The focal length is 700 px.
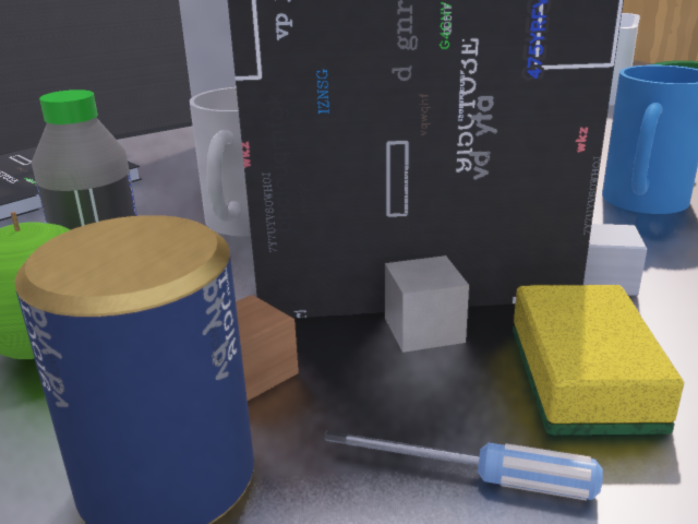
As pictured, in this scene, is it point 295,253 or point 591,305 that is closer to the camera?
point 591,305

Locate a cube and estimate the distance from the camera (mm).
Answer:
[615, 257], 422 mm

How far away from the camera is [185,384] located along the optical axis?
0.24 metres

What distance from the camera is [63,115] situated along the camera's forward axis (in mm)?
410

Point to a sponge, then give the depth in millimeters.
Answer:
(594, 361), 320 millimeters

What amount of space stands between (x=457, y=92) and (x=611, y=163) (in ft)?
0.81

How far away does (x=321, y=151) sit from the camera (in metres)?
0.38

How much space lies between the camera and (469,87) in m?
0.36

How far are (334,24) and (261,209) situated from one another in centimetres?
10.5

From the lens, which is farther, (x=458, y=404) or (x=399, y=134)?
(x=399, y=134)

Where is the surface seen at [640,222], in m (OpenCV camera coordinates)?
(0.225, -0.031, 0.533)

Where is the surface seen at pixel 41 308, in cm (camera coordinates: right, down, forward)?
(-9.9, 1.5, 22.7)

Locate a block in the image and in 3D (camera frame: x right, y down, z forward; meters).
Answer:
(425, 302), at (0.041, 0.022, 0.374)

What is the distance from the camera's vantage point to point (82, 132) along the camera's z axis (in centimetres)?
41.6

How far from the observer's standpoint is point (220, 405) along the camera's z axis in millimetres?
262

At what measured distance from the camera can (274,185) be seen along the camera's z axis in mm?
381

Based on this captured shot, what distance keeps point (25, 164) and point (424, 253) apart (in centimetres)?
42.9

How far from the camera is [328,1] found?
1.119ft

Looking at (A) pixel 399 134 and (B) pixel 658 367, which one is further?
(A) pixel 399 134

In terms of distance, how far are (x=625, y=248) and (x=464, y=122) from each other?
0.13m
